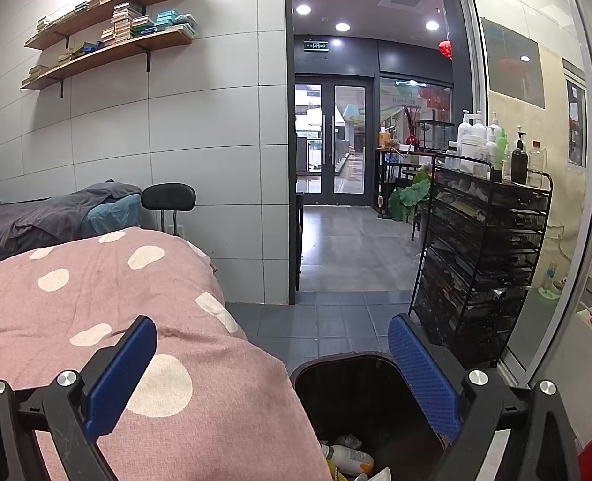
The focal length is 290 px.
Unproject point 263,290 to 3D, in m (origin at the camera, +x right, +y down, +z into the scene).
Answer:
(-0.179, 0.281, 1.588)

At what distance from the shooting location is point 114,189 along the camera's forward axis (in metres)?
1.07

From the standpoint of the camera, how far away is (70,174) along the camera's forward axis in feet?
4.41

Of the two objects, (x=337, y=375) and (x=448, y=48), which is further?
(x=448, y=48)

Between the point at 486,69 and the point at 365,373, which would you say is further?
the point at 486,69

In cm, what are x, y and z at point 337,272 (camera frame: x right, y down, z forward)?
(33.3, 25.3, 230.1)

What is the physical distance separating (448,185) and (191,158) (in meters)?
1.21

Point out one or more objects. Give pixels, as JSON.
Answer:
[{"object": "orange band", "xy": [366, 469]}]

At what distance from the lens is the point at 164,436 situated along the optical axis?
15.4cm

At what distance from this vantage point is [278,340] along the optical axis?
4.311 ft

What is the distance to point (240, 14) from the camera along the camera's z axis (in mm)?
1087

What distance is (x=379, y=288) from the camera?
6.691ft

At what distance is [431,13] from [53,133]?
157.40 inches

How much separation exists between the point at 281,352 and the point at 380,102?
407.5 cm

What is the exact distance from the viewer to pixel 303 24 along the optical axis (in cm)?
324.6

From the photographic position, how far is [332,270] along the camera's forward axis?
91.24 inches

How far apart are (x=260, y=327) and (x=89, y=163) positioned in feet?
4.47

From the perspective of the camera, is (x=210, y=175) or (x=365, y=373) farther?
(x=210, y=175)
